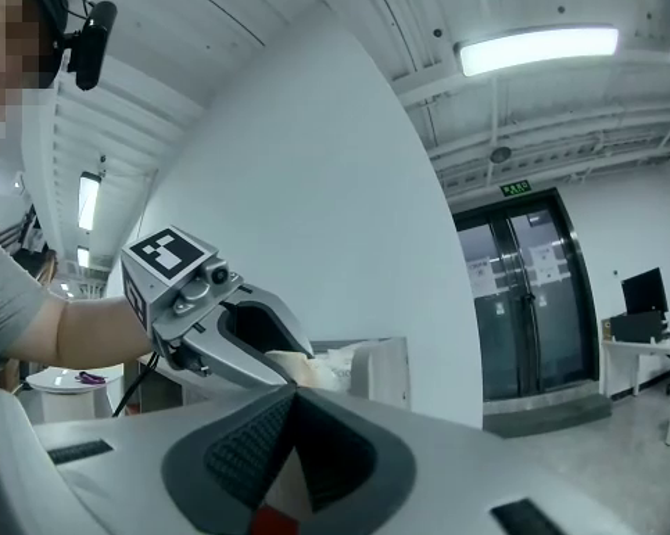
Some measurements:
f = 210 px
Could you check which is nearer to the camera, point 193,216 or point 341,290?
Point 341,290 is nearer the lens.

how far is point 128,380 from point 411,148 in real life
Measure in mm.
My estimate is 1023 millimeters.

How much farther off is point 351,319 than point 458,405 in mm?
Roughly 86 millimeters farther from the camera.

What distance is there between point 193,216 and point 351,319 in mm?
About 691 millimeters.

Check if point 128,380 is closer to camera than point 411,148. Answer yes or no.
no

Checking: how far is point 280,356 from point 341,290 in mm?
Around 157 millimeters, point to point.

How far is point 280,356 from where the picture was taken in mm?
Roughly 156 millimeters from the viewpoint.

